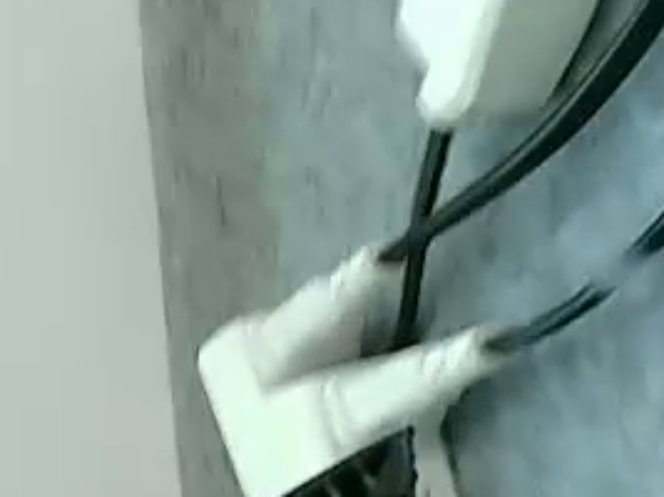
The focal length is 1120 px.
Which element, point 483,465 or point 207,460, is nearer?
point 483,465

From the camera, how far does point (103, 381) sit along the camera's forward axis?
0.380m

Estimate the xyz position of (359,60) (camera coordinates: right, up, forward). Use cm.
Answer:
(0.6, 4.1, 24.7)

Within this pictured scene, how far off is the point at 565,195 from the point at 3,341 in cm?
23.5

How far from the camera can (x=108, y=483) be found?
38.1 centimetres

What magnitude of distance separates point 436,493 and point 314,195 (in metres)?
0.085

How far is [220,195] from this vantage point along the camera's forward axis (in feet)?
1.092

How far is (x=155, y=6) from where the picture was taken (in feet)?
1.199

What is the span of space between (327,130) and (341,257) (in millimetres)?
30

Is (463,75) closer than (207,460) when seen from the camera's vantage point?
Yes

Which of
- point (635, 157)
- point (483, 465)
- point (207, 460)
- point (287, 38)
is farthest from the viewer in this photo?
point (207, 460)

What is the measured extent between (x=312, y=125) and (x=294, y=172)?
1.6 cm

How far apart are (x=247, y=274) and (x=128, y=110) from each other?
9.3cm

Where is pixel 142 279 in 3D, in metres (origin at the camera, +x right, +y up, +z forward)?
(-0.063, -0.011, 0.386)

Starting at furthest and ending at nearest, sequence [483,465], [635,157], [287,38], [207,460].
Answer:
[207,460]
[287,38]
[483,465]
[635,157]

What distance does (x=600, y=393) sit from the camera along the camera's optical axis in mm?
180

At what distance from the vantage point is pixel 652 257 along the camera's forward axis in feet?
0.546

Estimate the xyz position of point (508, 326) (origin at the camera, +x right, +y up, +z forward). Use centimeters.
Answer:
(3.2, -1.4, 20.4)

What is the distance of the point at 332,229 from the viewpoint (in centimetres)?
26.7

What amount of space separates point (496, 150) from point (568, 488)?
62 millimetres

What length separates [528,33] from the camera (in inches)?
6.70

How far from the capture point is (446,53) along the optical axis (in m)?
0.178

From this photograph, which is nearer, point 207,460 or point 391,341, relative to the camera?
point 391,341
